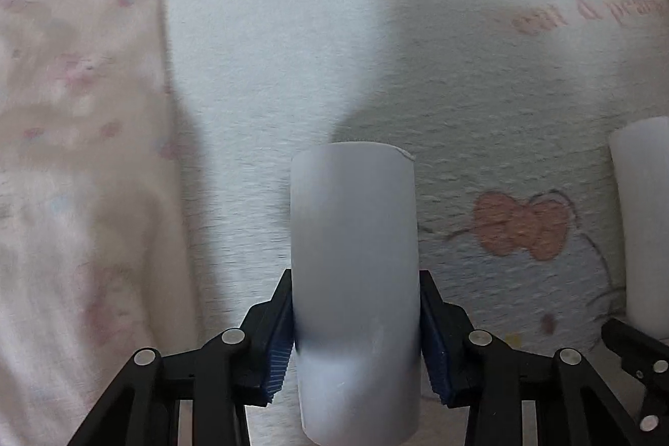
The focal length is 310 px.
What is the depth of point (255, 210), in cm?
14.4
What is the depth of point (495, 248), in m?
0.139
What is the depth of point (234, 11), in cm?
16.0
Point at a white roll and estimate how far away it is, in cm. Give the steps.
Position in the image: (355, 228)
Edges: (293, 299), (418, 295)
Span in the image = sqrt((418 - 293)^2 + (299 - 295)^2) = 125 px
True span: about 4.0 cm
Distance from the camera = focal length * true span / span in the image = 310 * 4.0 / 125 = 9.9 cm
